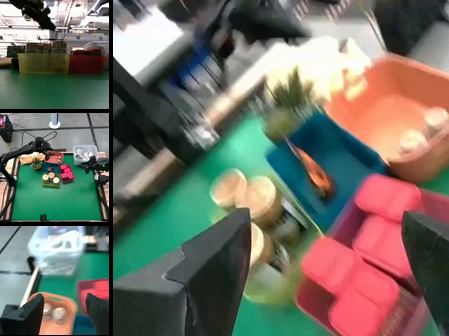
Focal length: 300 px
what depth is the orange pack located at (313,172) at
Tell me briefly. The orange pack located at (313,172) sits about 45.5 cm away.
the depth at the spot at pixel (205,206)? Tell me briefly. It's roughly 62.9 cm from the lens.
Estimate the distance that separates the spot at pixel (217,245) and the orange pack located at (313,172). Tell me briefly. It's about 38.5 cm.
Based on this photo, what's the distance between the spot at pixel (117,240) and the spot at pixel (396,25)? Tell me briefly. Roughly 186.1 cm in a straight line.
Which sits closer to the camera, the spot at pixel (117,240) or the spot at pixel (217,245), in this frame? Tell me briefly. That would be the spot at pixel (217,245).
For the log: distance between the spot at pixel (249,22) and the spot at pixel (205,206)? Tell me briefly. About 40.7 cm, straight-line.
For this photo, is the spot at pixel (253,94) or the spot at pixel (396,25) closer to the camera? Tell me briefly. The spot at pixel (253,94), I think.
